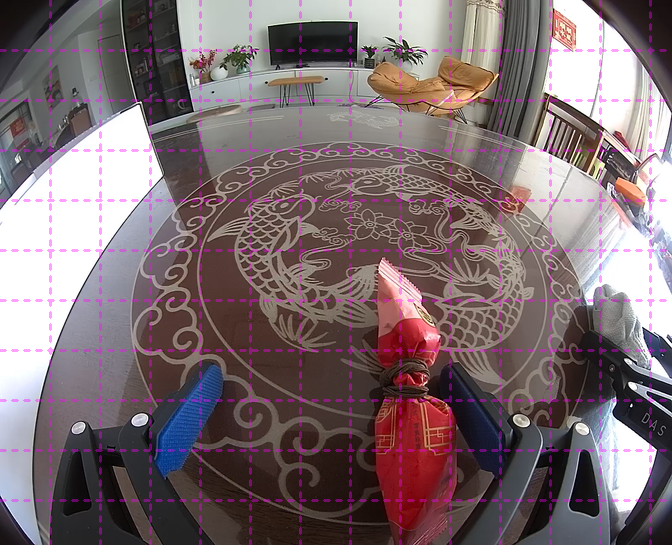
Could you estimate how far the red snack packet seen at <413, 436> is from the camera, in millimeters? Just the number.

74

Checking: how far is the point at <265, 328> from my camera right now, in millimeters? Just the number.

127

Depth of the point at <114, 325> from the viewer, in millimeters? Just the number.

124

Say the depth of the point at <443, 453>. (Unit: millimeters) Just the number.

69

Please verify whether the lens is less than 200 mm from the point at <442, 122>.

No

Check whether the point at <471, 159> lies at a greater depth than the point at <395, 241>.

Yes

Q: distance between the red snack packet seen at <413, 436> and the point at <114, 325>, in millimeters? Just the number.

180

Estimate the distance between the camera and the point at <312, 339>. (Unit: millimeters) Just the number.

123

